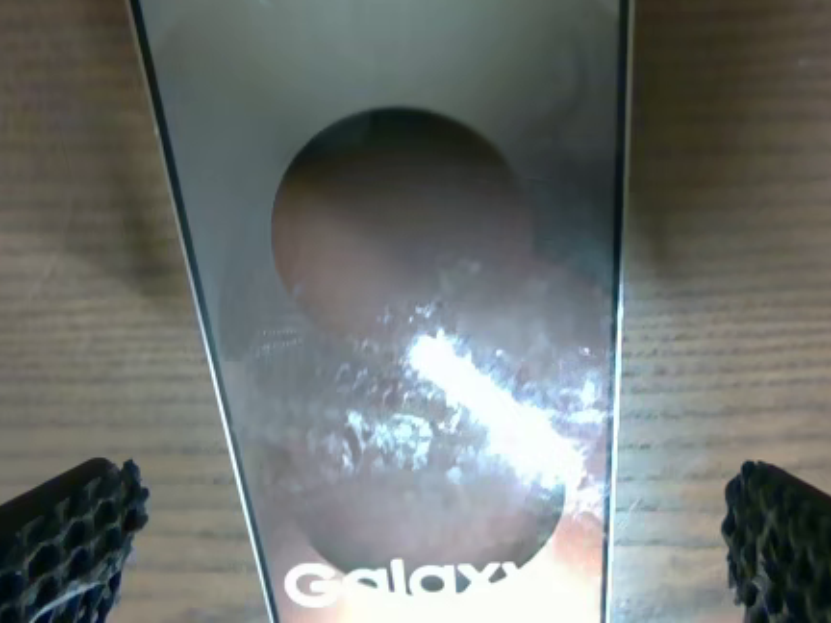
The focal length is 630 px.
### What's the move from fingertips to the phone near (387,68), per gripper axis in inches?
0.2 inches to the left, 2.3 inches up, 1.1 inches forward.

